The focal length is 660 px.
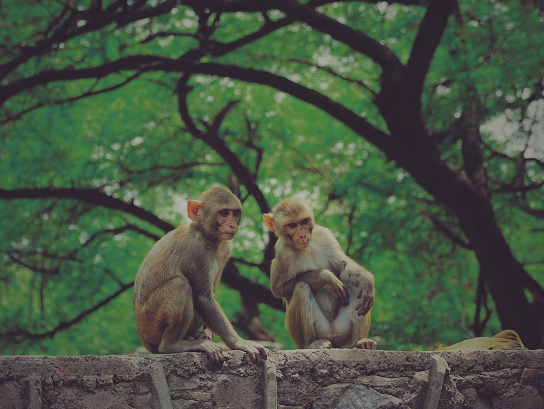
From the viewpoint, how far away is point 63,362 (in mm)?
3572

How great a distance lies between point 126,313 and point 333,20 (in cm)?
828

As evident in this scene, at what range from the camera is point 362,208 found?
35.1ft

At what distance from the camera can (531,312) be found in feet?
26.1

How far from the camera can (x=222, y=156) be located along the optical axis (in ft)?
33.3

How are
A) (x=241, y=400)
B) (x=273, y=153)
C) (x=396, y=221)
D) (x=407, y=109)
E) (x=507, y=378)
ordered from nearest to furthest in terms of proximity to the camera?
1. (x=241, y=400)
2. (x=507, y=378)
3. (x=407, y=109)
4. (x=396, y=221)
5. (x=273, y=153)

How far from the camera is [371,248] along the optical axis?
1012cm

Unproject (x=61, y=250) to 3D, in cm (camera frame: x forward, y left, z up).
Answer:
(1005, 322, -71)

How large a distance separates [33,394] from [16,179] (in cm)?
802

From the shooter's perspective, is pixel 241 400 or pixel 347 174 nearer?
pixel 241 400

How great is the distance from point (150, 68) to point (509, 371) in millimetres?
5857

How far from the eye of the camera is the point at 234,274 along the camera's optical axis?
995cm

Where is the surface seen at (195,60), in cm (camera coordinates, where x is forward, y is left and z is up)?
(870, 102, 190)

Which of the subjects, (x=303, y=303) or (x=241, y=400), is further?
(x=303, y=303)

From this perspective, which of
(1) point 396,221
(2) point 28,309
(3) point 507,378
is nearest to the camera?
(3) point 507,378

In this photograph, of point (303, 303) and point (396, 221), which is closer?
point (303, 303)

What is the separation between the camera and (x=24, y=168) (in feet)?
35.0

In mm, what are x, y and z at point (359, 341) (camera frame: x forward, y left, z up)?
(4848, -648, -1011)

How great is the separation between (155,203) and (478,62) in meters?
5.87

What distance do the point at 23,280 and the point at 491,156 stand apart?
33.8ft

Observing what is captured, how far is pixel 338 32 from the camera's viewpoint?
827cm

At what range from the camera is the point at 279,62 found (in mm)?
10516

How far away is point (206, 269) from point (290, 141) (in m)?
7.15
